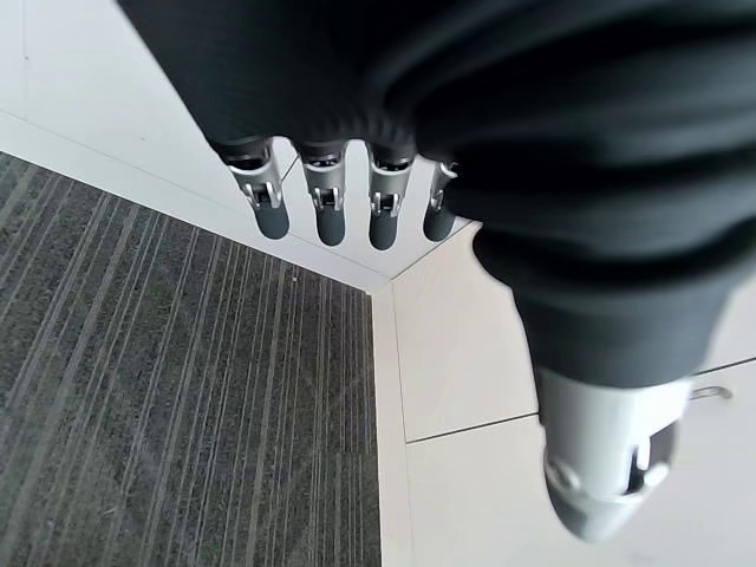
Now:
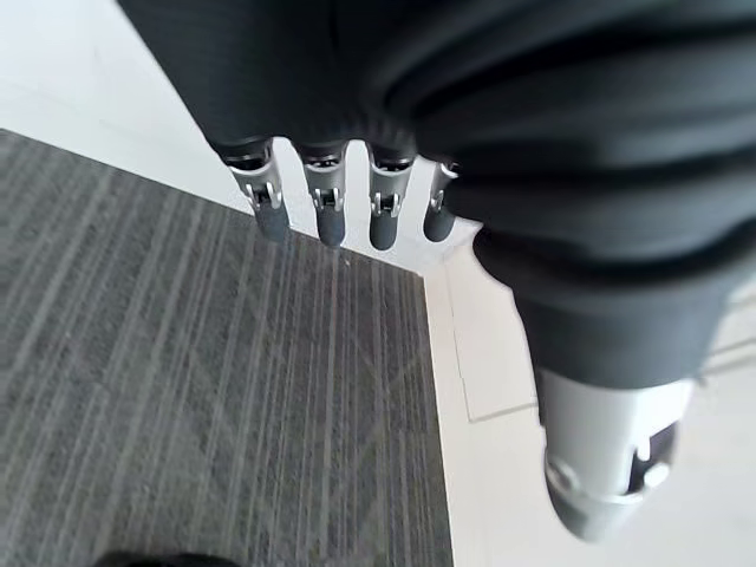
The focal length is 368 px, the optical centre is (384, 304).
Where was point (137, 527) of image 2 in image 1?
[37, 566]
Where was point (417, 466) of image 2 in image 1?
[352, 489]
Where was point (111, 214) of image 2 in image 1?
[29, 218]
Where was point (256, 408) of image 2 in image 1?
[183, 433]
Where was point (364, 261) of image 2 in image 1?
[312, 278]
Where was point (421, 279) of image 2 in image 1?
[369, 297]
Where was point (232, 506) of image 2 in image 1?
[148, 540]
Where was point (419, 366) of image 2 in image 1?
[361, 386]
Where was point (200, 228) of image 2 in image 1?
[132, 236]
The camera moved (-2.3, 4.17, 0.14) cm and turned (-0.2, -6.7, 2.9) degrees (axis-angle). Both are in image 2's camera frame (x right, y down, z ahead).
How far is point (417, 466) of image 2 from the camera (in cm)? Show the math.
In image 1: (352, 489)
Lens distortion: small
Without the rotation = (352, 489) rotated by (0.2, 6.7, -2.9) degrees = (404, 487)
Parallax in y = 487 - 466 = 21 px
Pixels from centre = 487 - 304 = 183 px
Depth = (focal length * move down - pixels from centre * move ahead) / parallax = (368 * 4.17 - 183 * 0.14) / 21 = (1534.56 - 25.62) / 21 = 1508.94 / 21 = 71.9 cm
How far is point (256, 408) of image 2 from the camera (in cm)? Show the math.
In image 1: (183, 433)
Lens distortion: small
Without the rotation = (183, 433) rotated by (0.2, 6.7, -2.9) degrees = (242, 433)
Parallax in y = 433 - 408 = 25 px
Pixels from centre = 433 - 304 = 129 px
Depth = (focal length * move down - pixels from centre * move ahead) / parallax = (368 * 4.17 - 129 * 0.14) / 25 = (1534.56 - 18.06) / 25 = 1516.5 / 25 = 60.7 cm
